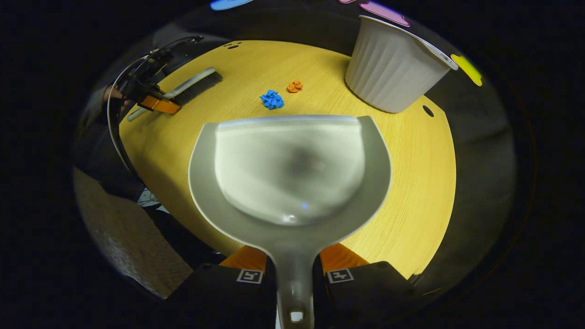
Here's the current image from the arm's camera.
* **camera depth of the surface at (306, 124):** 7 inches
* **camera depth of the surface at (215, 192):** 6 inches
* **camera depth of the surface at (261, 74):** 13 inches
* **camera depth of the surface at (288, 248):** 4 inches
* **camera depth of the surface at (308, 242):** 4 inches
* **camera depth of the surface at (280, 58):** 15 inches
